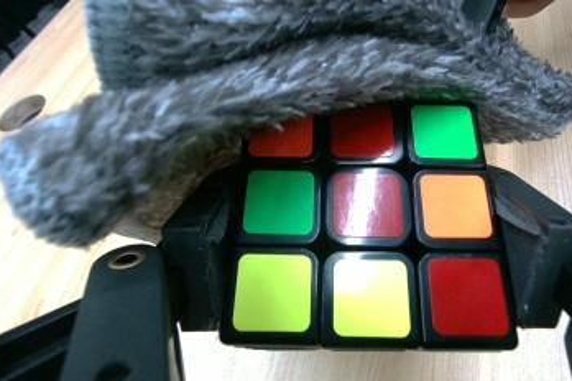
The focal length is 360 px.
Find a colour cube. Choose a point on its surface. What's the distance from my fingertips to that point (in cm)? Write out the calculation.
Where the fingertips would meet: pixel (349, 181), depth ≈ 10.8 cm
Colour cube: pixel (365, 255), depth ≈ 7.7 cm
Forward = object depth - fingertip depth = 7.7 - 10.8 = -3.1 cm
Right of the fingertips ≈ 0.2 cm
Down from the fingertips ≈ 1.7 cm
Straight-line distance = √(forward² + right² + down²) = √((-3.1)² + 0.2² + 1.7²) = 3.5 cm
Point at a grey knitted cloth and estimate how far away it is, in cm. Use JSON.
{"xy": [324, 48], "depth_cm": 8.2}
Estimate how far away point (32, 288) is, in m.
0.237
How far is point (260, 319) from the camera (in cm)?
7.3
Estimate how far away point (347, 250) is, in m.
0.078
